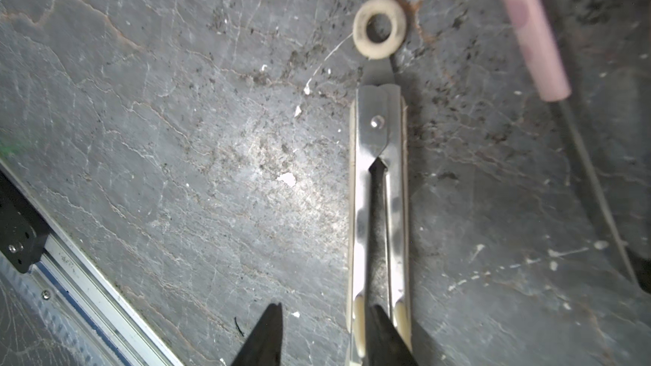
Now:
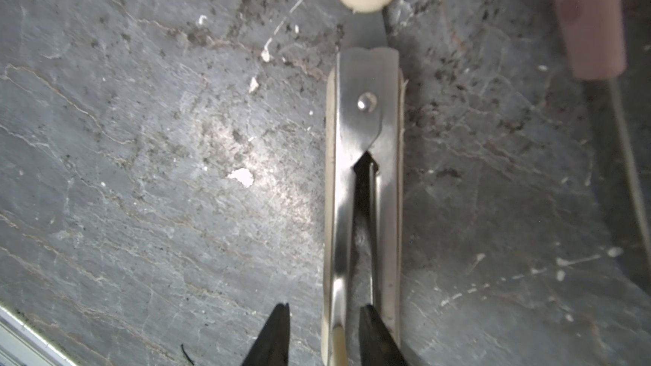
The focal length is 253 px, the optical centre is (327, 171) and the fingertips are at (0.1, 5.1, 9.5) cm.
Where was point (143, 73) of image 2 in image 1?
[221, 105]
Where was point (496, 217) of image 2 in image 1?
[491, 213]
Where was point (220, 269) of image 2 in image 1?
[268, 253]
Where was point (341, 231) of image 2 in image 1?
[360, 222]
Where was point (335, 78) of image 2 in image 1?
[355, 105]
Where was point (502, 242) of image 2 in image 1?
[498, 235]
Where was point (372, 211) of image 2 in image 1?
[385, 207]
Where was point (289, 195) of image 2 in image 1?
[322, 193]
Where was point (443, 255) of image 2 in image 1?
[448, 245]
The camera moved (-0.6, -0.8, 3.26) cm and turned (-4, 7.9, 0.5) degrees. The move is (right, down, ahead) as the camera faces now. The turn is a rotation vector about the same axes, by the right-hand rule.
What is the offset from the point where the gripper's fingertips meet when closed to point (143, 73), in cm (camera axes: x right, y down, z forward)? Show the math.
Match in image 1: (221, 105)
Lens distortion: small
Without the rotation = (221, 105) rotated by (4, -7.9, -0.5) degrees = (173, 81)
Disparity in x = 173 - 143 = 30 px
Pixels from centre = 173 - 327 = -154 px
Depth = (focal length · move right - pixels from centre · move ahead) / disparity = (253 · (-0.6) - (-154) · 3.26) / 30 = (-151.8 - (-502.04)) / 30 = 350.24 / 30 = 11.7 cm
Right of the camera ≈ -8.5 cm
Down from the camera ≈ -4.2 cm
From the fingertips = (right, down, depth) - fingertips = (-8.5, -4.2, 11.7) - (0.1, 5.1, 9.5) = (-8.6, -9.3, 2.2) cm
Would closing now pinch that exact spot? no
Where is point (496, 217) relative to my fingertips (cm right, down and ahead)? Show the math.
Match in image 1: (491, 213)
Lens distortion: small
Without the rotation = (491, 213) rotated by (4, -7.9, -0.5) degrees = (444, 191)
Disparity in x = 444 - 496 = -52 px
Pixels from centre = 444 - 327 = 117 px
Depth = (focal length · move right - pixels from centre · move ahead) / disparity = (253 · (-0.6) - 117 · 3.26) / (-52) = (-151.8 - 381.42) / (-52) = -533.22 / (-52) = 10.3 cm
Right of the camera = (x - centre x) · depth / focal length = (496 - 327) · 10.3 / 253 = 6.9 cm
Down from the camera = (y - centre y) · depth / focal length = (217 - 171) · 10.3 / 253 = 1.9 cm
From the fingertips = (right, down, depth) - fingertips = (6.9, 1.9, 10.3) - (0.1, 5.1, 9.5) = (6.8, -3.2, 0.8) cm
Would closing now pinch that exact spot? no
